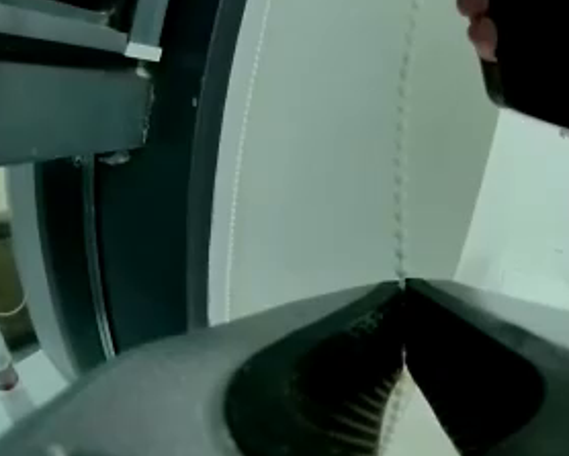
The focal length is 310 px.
The spot at (x=162, y=236) is at a depth of 30.5 centimetres.
The image puts the spot at (x=496, y=211) at a depth of 142.5 centimetres.
A straight line from the spot at (x=248, y=178) to the spot at (x=138, y=230) would be 12.5 centimetres long.
Along the camera's viewing axis, the spot at (x=529, y=133) is 121.1 centimetres out.
